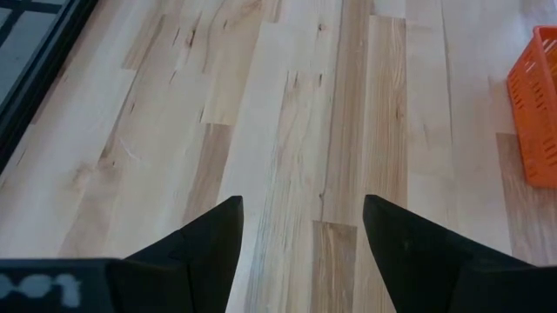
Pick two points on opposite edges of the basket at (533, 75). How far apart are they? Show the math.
Physical size ≈ 13.6 cm
Opposite edges: (532, 39), (532, 184)
Size in the image = 184 - 39 = 145 px
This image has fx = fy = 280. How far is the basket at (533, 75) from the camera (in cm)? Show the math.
Depth = focal length · physical size / size in the image = 280 · 13.6 / 145 = 26.3 cm
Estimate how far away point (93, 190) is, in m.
0.27
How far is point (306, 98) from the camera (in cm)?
30.4
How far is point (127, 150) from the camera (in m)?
0.29
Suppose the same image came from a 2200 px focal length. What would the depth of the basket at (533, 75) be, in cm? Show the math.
Depth = focal length · physical size / size in the image = 2200 · 13.6 / 145 = 206.3 cm
